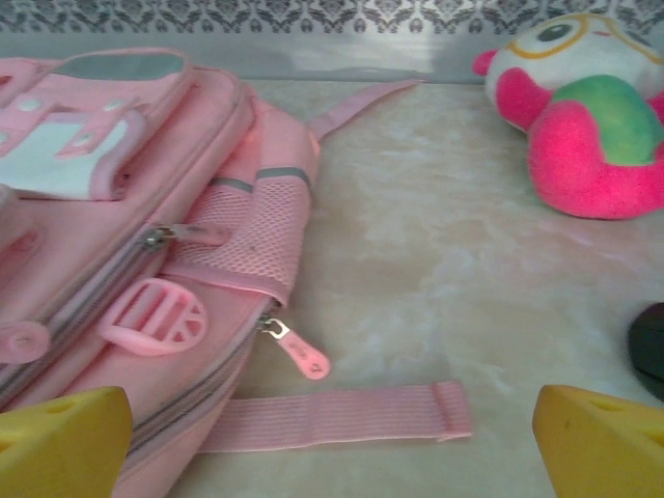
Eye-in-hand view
three-part TCP move to the backpack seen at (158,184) - Left 96 millimetres, up 9 millimetres, forward 142 millimetres.
measured depth of the metal zipper slider seen at (309,360) - 200 millimetres.
the pink fabric seen at (405,412) approach depth from the jaw tips - 62 millimetres.
sideways alignment to the metal zipper slider seen at (309,360) - Left 13 millimetres.
lateral correction for the pink fabric seen at (405,412) - Right 31 millimetres.
